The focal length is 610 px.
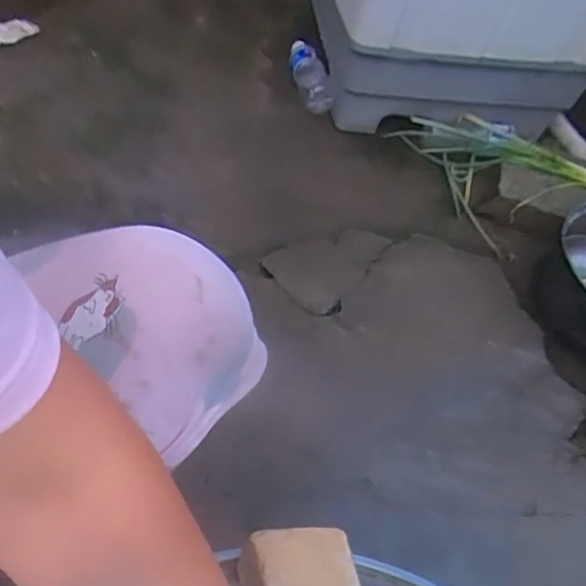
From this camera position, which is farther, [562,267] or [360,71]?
[360,71]

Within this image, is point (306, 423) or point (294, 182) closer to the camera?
point (306, 423)

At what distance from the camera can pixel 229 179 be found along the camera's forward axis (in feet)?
4.02

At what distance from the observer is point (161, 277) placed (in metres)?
0.36

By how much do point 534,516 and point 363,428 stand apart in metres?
0.26

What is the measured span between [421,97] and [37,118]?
769 mm

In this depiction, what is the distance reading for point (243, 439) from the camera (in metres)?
0.87

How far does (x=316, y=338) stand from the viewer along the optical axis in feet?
3.35

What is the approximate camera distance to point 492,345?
108.1 cm

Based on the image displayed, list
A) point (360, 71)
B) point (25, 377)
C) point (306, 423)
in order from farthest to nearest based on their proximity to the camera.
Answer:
point (360, 71) → point (306, 423) → point (25, 377)

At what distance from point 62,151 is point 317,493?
791 millimetres

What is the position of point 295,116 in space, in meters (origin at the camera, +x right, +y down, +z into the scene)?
(-0.002, -0.353, 1.313)

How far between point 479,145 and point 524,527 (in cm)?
78.8

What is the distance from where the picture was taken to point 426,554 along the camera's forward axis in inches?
32.44

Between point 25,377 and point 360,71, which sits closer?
point 25,377

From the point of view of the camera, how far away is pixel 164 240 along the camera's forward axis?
0.38 metres

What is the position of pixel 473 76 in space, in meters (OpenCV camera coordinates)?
(0.332, -0.403, 1.296)

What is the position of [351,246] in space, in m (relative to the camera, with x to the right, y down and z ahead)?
(0.098, -0.077, 1.124)

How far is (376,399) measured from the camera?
3.170 feet

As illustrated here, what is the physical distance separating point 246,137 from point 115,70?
1.215ft

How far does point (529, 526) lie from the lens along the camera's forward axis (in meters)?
0.87

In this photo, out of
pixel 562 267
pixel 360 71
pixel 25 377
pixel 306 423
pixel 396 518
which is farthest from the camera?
pixel 360 71

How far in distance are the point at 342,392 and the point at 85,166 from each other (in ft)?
2.08
